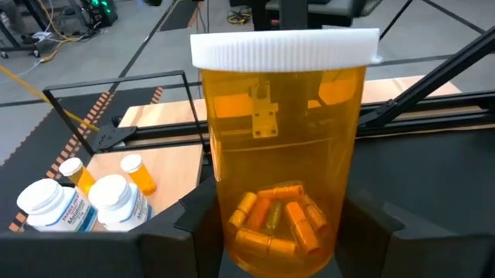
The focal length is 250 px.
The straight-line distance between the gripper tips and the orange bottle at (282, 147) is 46 millimeters.
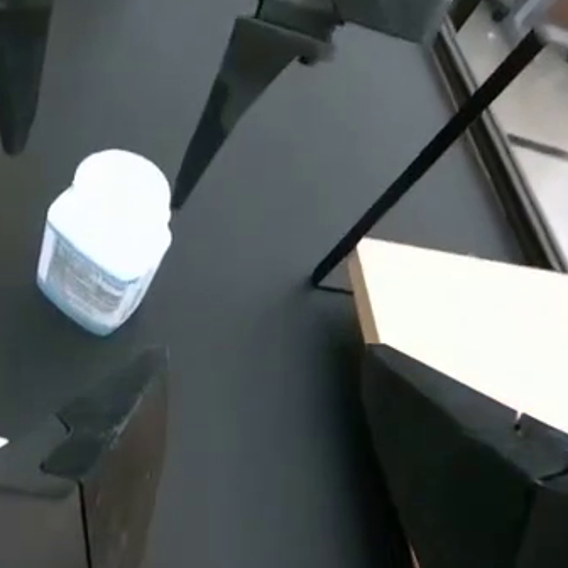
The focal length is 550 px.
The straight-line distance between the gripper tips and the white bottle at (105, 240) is 130 millimeters.
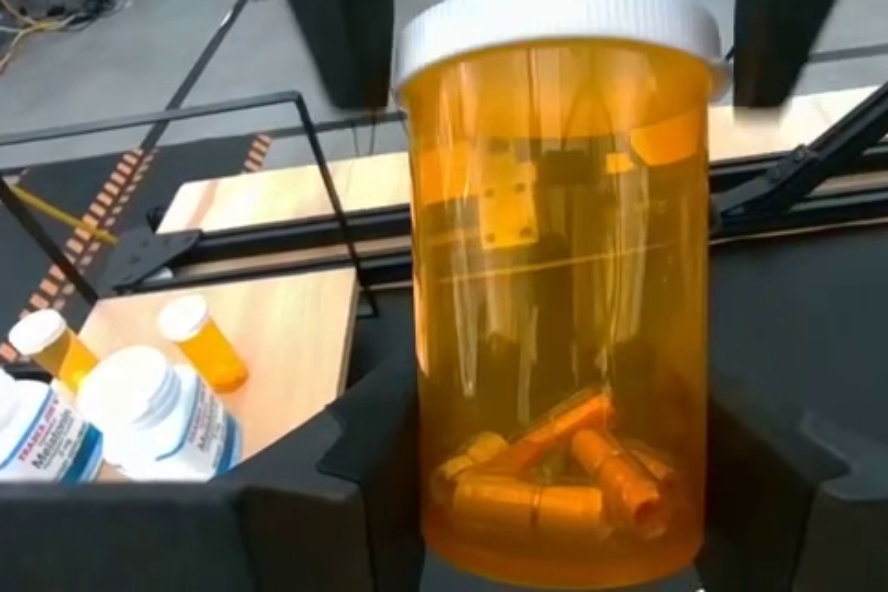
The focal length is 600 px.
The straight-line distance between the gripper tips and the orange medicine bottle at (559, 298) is 46 millimeters.
